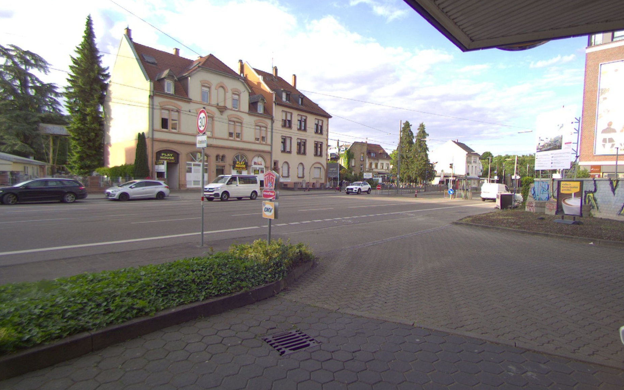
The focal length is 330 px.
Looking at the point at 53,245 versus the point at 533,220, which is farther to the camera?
the point at 533,220

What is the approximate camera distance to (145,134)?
32437 mm

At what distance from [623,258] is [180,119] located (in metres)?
35.8

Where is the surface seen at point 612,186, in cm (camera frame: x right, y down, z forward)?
(1341, -36, 1482)

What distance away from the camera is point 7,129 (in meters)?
58.5

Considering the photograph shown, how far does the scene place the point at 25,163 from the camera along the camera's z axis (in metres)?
39.4

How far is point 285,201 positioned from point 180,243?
573 inches

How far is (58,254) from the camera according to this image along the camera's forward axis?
24.5 ft

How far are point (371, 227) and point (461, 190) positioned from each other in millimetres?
28081

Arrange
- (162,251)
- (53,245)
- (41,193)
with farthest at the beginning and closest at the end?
(41,193), (53,245), (162,251)

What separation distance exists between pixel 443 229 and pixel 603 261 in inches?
217

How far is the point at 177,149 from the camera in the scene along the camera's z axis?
114 ft

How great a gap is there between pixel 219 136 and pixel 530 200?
31179mm

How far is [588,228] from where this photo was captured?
9921mm

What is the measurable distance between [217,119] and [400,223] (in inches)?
1184

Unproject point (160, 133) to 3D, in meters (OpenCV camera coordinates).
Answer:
(-15.15, -5.96, 33.48)

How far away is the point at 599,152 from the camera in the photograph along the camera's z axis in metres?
31.9

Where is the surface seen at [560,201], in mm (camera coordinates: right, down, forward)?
(9238, 245, 12342)

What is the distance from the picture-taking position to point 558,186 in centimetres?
1243

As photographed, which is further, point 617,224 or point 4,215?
point 4,215

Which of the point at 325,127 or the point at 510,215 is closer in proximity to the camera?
the point at 510,215

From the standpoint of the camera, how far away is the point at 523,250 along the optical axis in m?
7.90

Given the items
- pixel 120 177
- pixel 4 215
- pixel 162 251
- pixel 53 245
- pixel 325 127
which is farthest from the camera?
pixel 325 127
